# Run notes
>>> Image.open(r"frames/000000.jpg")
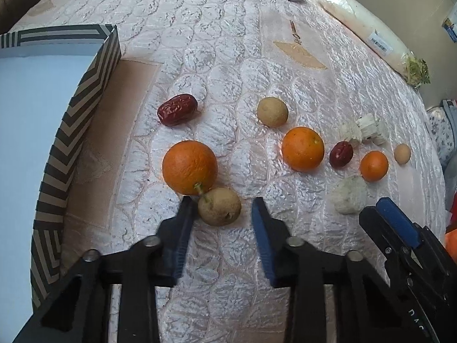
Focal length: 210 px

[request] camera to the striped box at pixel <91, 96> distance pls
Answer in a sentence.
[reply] The striped box at pixel <91, 96> sits about 11.6 centimetres away.
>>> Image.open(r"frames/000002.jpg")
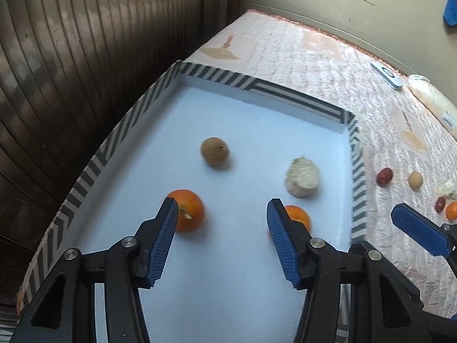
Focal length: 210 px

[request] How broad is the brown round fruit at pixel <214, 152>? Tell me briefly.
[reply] Looks like 2.4 centimetres.
